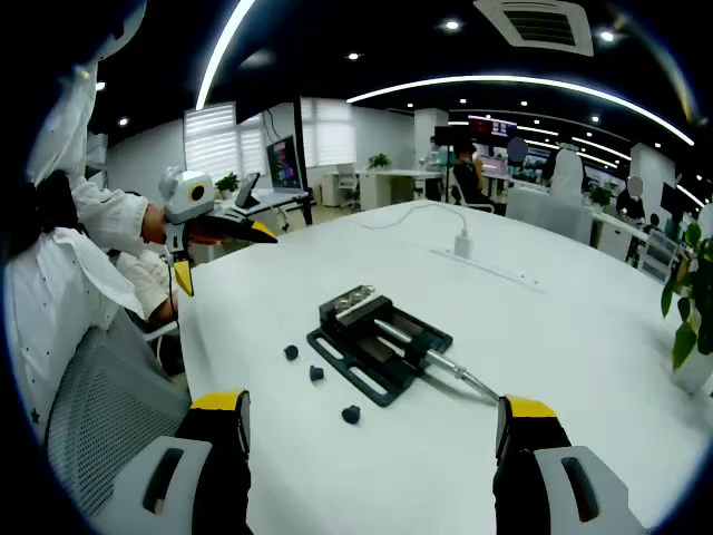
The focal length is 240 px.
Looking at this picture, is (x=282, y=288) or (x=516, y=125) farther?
(x=516, y=125)

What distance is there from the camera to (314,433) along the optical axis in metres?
0.195

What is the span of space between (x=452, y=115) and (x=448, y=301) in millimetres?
6889

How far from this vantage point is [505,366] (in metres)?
0.251

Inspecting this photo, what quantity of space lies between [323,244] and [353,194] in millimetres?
4179

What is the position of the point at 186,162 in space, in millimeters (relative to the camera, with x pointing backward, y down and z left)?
(-2902, -2225, 3294)

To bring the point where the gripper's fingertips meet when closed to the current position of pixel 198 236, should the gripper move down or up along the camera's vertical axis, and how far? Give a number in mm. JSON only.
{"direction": "up", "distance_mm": 138}

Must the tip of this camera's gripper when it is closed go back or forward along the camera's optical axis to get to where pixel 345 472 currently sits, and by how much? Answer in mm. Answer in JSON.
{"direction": "forward", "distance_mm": 33}

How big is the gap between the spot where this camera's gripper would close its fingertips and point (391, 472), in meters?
0.107

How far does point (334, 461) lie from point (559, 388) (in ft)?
0.894

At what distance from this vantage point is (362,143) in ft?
16.570

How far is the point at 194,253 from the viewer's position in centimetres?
221.0

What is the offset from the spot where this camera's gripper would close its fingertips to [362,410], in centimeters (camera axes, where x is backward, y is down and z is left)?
(-9.3, 6.7, 1.0)

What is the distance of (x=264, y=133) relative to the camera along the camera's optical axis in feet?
12.144

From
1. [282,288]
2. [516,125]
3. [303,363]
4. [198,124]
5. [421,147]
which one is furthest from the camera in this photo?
[421,147]

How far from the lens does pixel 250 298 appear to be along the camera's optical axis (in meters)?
0.413

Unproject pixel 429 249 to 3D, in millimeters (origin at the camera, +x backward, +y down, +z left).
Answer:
(-587, -91, -157)

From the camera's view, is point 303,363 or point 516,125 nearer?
point 303,363

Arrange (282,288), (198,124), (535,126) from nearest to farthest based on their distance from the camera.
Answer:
(282,288) → (198,124) → (535,126)

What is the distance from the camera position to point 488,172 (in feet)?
8.001

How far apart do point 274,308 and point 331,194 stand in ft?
15.244

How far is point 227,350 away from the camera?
0.950 ft

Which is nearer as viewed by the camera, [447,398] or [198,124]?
[447,398]

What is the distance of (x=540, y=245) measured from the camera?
24.52 inches

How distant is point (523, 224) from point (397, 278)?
0.764m

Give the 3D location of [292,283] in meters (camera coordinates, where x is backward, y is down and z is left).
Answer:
(-0.457, -0.002, 0.151)

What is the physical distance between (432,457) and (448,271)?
1.238 ft
